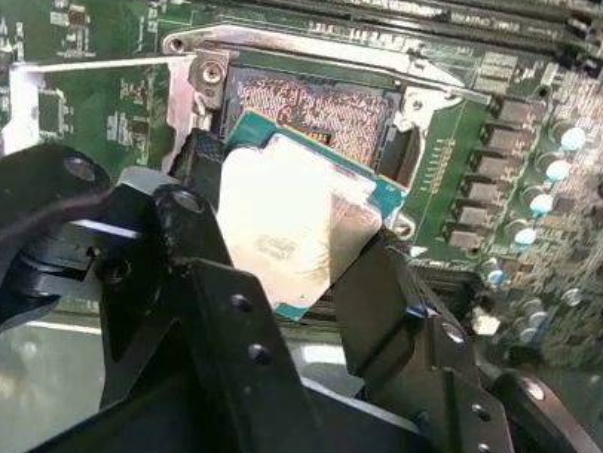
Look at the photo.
As seen in the photo, which lies farther from the camera: the spot at (279, 421) or the spot at (501, 192)?
spot at (501, 192)
What's the distance to the spot at (150, 401) from the camera position? Use meters. Digits only.
0.070
Estimate how far from the lens the spot at (545, 388) is. Use meters. Digits only.
0.117
Please tell me the depth of the spot at (168, 256) as seen from the camera. Use meters. Digits only.
0.092
